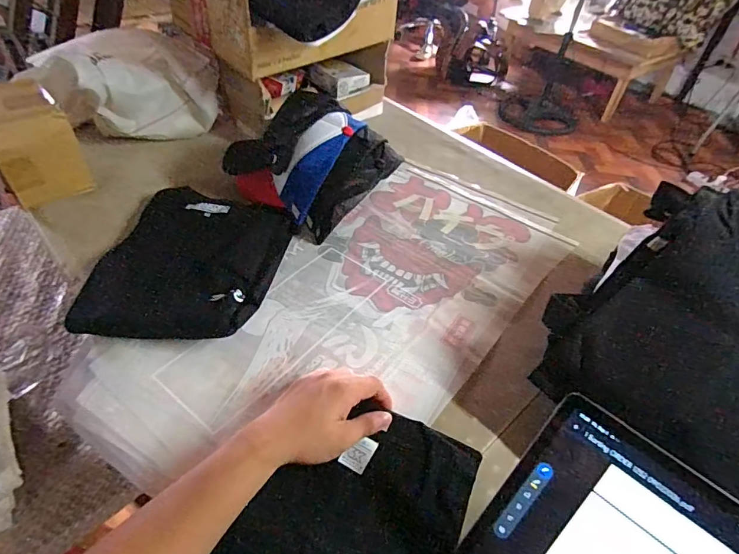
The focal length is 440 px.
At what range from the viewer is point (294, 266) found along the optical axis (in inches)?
24.27

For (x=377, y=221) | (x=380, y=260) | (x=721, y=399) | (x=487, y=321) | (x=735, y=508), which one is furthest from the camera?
(x=377, y=221)

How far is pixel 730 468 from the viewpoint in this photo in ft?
1.204

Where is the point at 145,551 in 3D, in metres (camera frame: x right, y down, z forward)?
(-0.161, 0.197, 0.314)

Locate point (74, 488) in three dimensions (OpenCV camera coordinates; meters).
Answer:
(-0.327, 0.235, 0.485)

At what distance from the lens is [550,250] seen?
2.247ft

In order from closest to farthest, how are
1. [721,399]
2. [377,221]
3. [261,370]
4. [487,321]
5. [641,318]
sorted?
[721,399] → [641,318] → [261,370] → [487,321] → [377,221]

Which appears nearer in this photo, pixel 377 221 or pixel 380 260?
pixel 380 260

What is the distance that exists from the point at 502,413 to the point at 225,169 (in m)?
0.554

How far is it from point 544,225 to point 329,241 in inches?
14.12

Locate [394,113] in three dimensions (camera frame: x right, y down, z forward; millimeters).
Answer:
(55, -363, 977)

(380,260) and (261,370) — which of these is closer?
(261,370)

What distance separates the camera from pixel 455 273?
633 mm

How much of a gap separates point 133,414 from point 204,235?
24.5 centimetres

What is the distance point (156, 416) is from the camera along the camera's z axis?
1.475 feet

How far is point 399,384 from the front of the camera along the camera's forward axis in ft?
1.615

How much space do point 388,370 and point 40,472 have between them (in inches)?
16.37

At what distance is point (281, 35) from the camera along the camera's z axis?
68.4cm

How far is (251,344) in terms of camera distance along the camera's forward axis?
51.7cm

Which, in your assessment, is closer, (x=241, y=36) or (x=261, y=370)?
(x=261, y=370)

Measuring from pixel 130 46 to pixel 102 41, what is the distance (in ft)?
0.159

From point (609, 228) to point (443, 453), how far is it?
536mm

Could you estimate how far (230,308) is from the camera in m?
0.515
